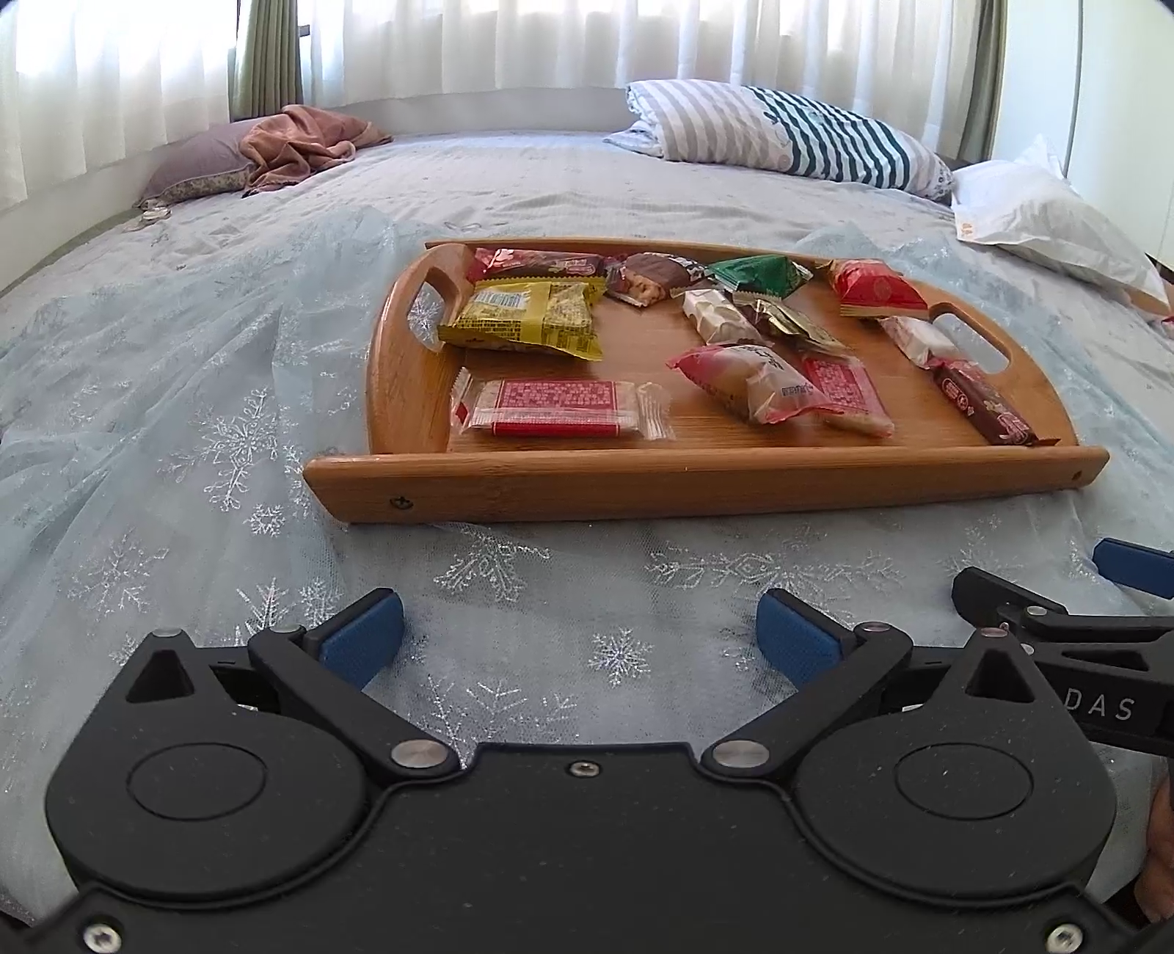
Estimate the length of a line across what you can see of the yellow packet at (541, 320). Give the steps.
True span ≈ 6.7 cm
Opposite edges: (453, 320), (593, 320)
Span in pixels = 593 - 453 = 140 px
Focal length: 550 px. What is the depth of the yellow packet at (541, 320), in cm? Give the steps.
Distance = focal length * true span / span in pixels = 550 * 6.7 / 140 = 26.3 cm
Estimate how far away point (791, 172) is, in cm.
107.4
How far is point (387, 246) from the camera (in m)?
0.35
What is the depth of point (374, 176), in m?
0.78
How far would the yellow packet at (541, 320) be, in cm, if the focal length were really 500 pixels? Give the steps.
Distance = focal length * true span / span in pixels = 500 * 6.7 / 140 = 23.9 cm
